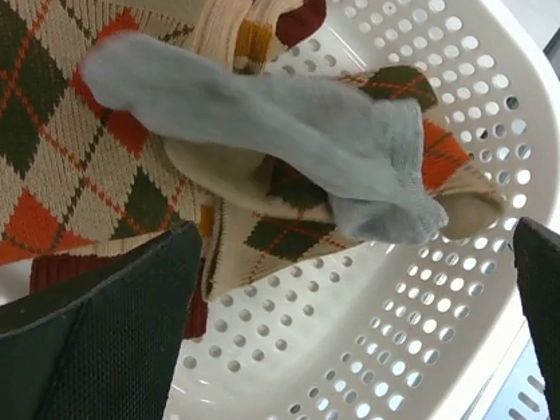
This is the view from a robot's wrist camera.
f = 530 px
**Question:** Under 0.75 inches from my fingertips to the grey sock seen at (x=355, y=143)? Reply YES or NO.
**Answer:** NO.

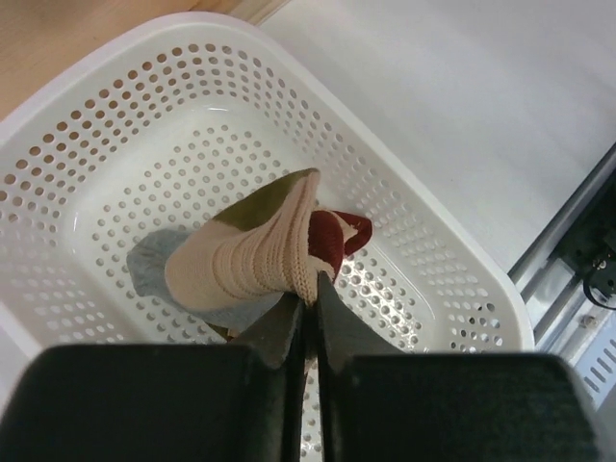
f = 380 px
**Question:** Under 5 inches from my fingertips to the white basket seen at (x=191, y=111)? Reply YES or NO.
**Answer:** NO.

